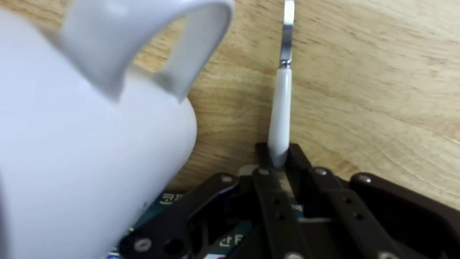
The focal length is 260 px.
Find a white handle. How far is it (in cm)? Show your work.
Position in the image: (280, 121)
Opposite edges: (275, 167), (286, 68)
Size in pixels = √((286 - 275)² + (167 - 68)²) = 100 px
True size ≈ 5.9 cm
Distance = focal length × true size / size in pixels = 260 × 5.9 / 100 = 15.3 cm
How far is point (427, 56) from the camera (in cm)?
15.3
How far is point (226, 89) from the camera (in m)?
0.163
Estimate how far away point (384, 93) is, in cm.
16.0
